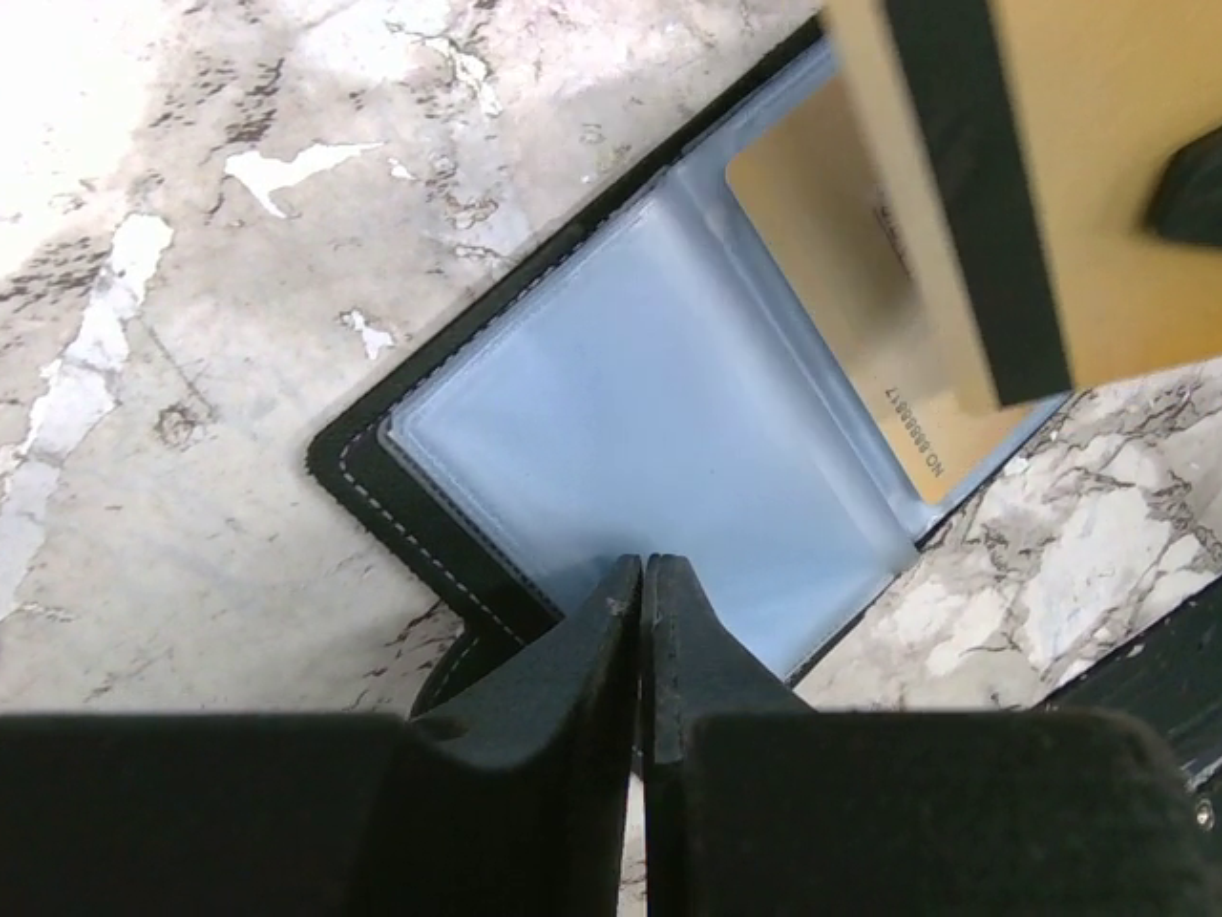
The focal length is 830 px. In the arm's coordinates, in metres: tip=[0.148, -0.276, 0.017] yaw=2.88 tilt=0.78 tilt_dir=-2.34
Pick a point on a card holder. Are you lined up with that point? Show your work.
Card holder: at (625, 415)
Where the gripper would land if lowered vertically: (625, 557)
Gap right in the picture ≈ -0.003 m
Gap up in the picture ≈ 0.029 m
Picture right, in the arm's axes = (cos(yaw), sin(yaw)) = (cos(2.88), sin(2.88)) = (-0.966, 0.259)
Picture up, in the arm's axes = (-sin(yaw), cos(yaw)) = (-0.259, -0.966)
Move = gap right × picture right + gap up × picture up = -0.003 × (-0.966, 0.259) + 0.029 × (-0.259, -0.966) = (-0.005, -0.029) m
Goal = tip + move = (0.148, -0.276) + (-0.005, -0.029) = (0.143, -0.305) m
Length of the move = √((-0.005)² + (-0.029)²) = 0.029 m
Lined up (within 0.02 m)? 0.029 ≥ 0.02, so no
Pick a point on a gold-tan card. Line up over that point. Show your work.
Gold-tan card: at (804, 182)
Where the gripper would land if lowered vertically: (625, 557)
Gap right in the picture ≈ 0.031 m
Gap up in the picture ≈ 0.068 m
Picture right, in the arm's axes = (cos(yaw), sin(yaw)) = (cos(2.88), sin(2.88)) = (-0.966, 0.259)
Picture up, in the arm's axes = (-sin(yaw), cos(yaw)) = (-0.259, -0.966)
Move = gap right × picture right + gap up × picture up = 0.031 × (-0.966, 0.259) + 0.068 × (-0.259, -0.966) = (-0.048, -0.058) m
Goal = tip + move = (0.148, -0.276) + (-0.048, -0.058) = (0.100, -0.334) m
Length of the move = √((-0.048)² + (-0.058)²) = 0.075 m
Lined up to begin with (within 0.02 m)? 0.075 ≥ 0.02, so no
